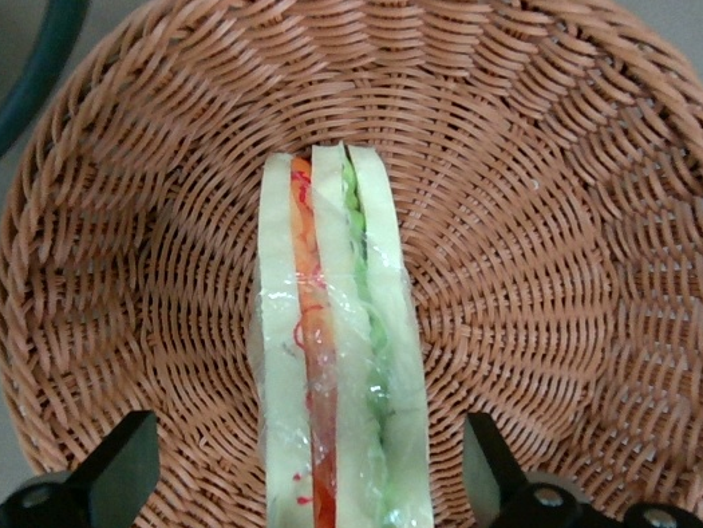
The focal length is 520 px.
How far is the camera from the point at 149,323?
241 mm

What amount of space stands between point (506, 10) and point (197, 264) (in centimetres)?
16.2

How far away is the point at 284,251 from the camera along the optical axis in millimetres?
177

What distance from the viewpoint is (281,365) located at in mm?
155

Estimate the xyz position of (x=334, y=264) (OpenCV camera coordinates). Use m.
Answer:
(-0.006, 0.000, 0.174)

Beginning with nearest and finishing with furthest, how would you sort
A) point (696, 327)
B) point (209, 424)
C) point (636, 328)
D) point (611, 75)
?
point (611, 75) → point (696, 327) → point (636, 328) → point (209, 424)

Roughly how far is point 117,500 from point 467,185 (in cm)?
16.8

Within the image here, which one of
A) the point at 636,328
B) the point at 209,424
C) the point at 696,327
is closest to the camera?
the point at 696,327

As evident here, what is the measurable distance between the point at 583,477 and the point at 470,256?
11.2 cm

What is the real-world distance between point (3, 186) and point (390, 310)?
200mm

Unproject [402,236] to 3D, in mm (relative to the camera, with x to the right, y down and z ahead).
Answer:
(22, -12, 223)

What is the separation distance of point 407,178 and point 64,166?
13.4 centimetres

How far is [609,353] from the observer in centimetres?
23.6

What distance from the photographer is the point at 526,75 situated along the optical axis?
0.199m

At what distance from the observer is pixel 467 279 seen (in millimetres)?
227

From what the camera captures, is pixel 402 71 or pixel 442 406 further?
pixel 442 406

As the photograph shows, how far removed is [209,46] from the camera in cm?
18.7

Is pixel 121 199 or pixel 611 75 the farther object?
pixel 121 199

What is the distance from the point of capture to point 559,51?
181 millimetres

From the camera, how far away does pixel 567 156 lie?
220mm

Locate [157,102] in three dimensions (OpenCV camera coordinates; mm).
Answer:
(-74, -62, 198)

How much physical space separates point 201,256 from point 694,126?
0.198m
